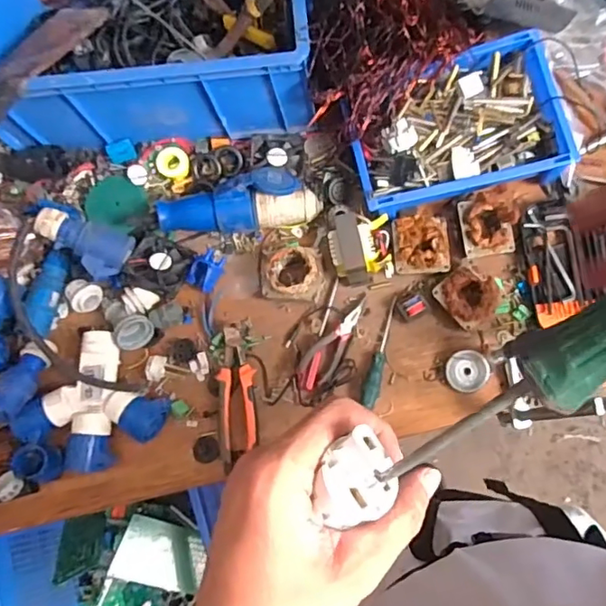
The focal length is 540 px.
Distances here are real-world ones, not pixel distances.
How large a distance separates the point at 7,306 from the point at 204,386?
288mm

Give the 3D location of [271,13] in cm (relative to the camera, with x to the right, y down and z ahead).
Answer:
(-4.3, -44.9, 87.2)

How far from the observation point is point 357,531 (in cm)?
22.3

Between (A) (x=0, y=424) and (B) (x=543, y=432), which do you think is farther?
(B) (x=543, y=432)

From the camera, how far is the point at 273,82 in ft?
2.523

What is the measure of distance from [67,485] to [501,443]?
3.437 feet

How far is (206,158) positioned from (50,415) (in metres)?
0.440

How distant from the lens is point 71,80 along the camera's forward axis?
2.460 feet

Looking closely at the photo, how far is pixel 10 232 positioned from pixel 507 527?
2.371 feet

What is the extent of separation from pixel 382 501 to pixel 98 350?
66.9cm

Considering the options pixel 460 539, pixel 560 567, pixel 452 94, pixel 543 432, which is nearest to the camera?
pixel 560 567

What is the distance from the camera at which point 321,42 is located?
0.731m

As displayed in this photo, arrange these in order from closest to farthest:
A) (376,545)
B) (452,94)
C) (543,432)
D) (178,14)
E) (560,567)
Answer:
1. (376,545)
2. (560,567)
3. (452,94)
4. (178,14)
5. (543,432)

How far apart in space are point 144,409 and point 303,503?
0.605m

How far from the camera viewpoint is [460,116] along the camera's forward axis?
78.0 centimetres

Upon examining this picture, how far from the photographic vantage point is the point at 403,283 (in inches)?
32.20

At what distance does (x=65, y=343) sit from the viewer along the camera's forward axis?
0.871 metres

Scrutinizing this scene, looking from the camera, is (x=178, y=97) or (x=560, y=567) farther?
(x=178, y=97)

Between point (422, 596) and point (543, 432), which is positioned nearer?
point (422, 596)

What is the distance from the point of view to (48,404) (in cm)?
81.4

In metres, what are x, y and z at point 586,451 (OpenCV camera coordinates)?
(0.778, 0.408, 1.383)

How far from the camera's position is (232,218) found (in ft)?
2.660

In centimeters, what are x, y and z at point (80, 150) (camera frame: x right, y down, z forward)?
(-33.6, -23.5, 90.9)
